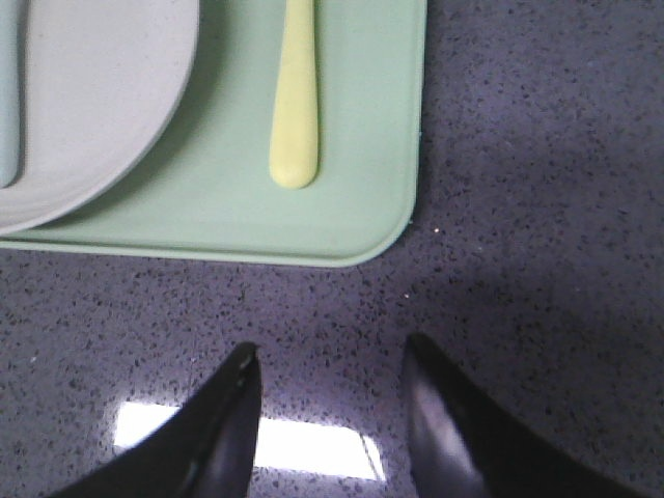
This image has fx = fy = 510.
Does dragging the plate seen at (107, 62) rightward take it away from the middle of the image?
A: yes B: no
B
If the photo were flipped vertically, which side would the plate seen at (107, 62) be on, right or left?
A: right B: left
B
